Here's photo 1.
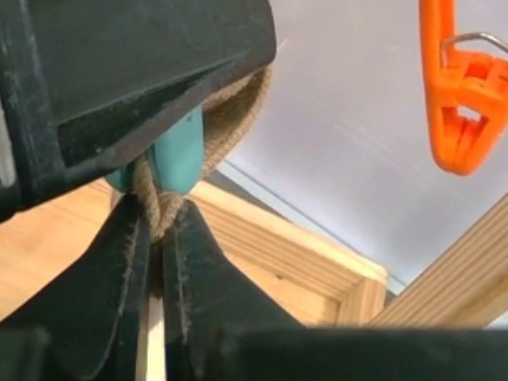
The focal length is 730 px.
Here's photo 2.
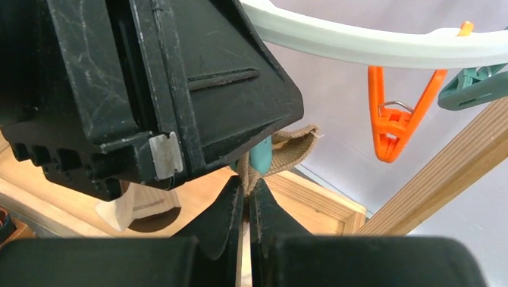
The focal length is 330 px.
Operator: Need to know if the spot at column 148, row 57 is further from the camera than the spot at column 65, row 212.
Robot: No.
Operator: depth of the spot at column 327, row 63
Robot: 50.1 cm.
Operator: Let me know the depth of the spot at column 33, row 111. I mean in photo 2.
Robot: 7.5 cm.
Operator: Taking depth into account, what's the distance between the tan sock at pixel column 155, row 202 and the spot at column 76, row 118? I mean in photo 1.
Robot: 3.6 cm.
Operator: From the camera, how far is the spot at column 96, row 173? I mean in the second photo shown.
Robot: 6.9 cm.
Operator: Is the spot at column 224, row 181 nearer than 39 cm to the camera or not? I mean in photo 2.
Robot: No.
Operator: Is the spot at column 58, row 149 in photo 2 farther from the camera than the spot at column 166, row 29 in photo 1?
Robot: No.
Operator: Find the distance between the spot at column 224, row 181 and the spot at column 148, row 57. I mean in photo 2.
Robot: 49.4 cm.
